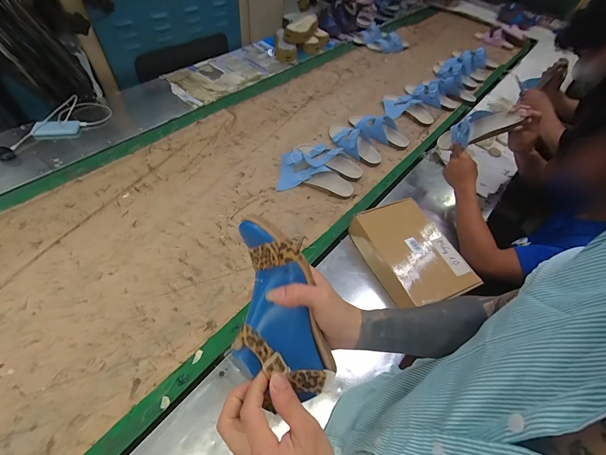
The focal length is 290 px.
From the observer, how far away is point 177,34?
51.77 inches

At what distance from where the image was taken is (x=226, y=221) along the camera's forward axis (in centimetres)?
83.5

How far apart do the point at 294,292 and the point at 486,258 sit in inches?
28.27

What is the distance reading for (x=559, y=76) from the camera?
4.117ft

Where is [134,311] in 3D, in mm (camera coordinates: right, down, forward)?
(-387, 193, 664)

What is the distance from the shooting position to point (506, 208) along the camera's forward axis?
1.44 m

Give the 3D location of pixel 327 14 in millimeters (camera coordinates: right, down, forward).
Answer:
(157, -1367, 1850)

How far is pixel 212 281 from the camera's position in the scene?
730 mm

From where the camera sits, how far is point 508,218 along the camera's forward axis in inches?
57.01

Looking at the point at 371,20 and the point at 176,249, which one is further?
the point at 371,20

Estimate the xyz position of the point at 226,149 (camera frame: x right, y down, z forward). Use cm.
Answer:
(-27.5, -28.1, 103.5)

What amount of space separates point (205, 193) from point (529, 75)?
186.4cm

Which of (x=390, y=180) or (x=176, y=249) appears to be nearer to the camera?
(x=176, y=249)

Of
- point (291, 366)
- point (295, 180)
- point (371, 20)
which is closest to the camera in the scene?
point (291, 366)

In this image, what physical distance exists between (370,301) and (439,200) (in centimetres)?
47.4

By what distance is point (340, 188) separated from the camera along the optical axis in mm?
955

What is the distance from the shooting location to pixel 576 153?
70.2 centimetres

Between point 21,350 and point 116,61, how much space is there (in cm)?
113.7

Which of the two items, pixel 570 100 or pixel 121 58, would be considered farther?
pixel 570 100

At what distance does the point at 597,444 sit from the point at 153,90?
5.122ft

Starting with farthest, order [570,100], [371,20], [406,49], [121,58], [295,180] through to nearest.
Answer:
[371,20], [406,49], [570,100], [121,58], [295,180]

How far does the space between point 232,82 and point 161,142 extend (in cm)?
50.2

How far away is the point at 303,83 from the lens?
139.5cm
